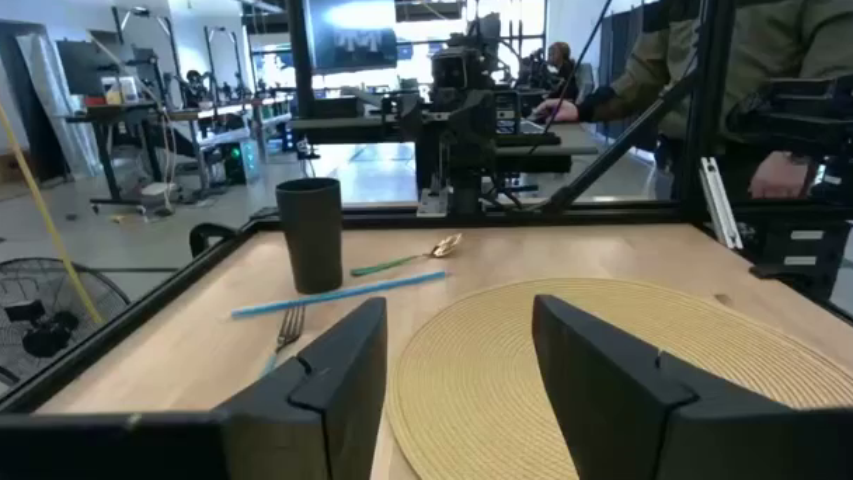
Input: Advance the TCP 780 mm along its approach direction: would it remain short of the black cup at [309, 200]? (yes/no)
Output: no
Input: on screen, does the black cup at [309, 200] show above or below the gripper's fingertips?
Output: above
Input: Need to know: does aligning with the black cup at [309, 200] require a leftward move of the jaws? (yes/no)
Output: yes
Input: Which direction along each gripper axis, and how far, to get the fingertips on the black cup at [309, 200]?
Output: left by 130 mm, down by 84 mm, forward by 393 mm
